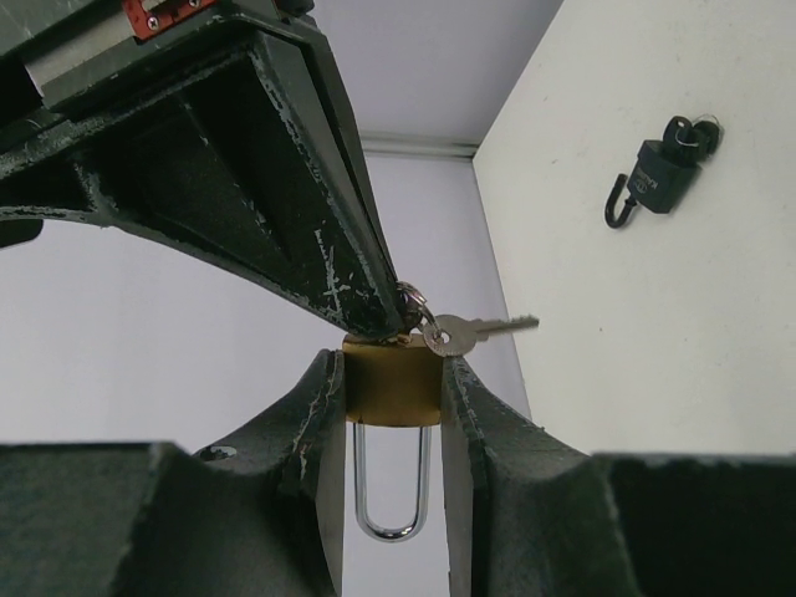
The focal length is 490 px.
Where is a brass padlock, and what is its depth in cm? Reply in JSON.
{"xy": [393, 378], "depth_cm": 13.9}
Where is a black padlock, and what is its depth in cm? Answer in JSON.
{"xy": [662, 177], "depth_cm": 42.9}
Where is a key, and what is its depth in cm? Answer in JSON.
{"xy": [460, 336], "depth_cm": 14.0}
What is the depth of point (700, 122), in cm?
41.0
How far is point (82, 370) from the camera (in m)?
0.63
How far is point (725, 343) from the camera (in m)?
0.40
